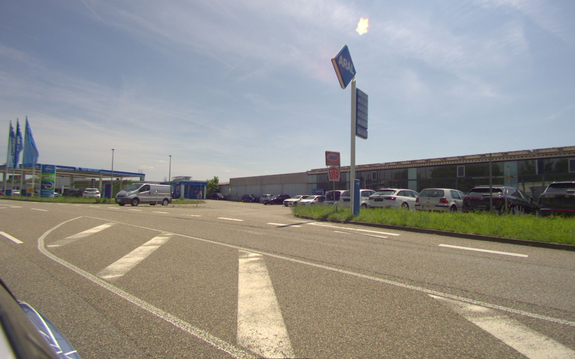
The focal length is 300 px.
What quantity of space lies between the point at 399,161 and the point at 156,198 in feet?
81.6

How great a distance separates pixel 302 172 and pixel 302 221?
3318cm

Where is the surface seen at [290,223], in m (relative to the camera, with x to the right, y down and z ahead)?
(0.27, 1.53, 10.50)

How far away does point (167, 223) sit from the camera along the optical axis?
10738 millimetres

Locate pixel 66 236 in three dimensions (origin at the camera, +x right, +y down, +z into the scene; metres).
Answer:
(-6.04, 1.57, 8.34)

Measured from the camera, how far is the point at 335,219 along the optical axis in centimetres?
1171

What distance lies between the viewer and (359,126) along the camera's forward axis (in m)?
15.0

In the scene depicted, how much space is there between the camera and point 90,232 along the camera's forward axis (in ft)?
29.6

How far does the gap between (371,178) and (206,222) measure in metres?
32.3

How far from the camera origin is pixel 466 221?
9072mm

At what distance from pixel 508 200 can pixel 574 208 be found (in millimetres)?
1764

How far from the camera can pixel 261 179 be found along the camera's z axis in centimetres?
5309

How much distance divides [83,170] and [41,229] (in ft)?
179

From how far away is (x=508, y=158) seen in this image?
2404 centimetres

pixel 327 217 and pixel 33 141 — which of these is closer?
pixel 327 217

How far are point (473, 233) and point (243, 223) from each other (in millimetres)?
7194

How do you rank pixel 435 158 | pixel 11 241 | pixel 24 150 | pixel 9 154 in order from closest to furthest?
pixel 11 241, pixel 435 158, pixel 24 150, pixel 9 154

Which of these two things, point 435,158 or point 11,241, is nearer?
point 11,241

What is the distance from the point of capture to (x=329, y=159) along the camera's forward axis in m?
16.2

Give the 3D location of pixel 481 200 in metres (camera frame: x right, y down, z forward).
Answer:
(7.85, 0.85, 11.82)

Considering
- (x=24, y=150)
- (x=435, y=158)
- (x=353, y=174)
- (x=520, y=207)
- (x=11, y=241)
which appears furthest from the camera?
(x=24, y=150)

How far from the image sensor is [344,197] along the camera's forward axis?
1812 cm

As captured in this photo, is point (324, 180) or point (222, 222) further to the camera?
point (324, 180)
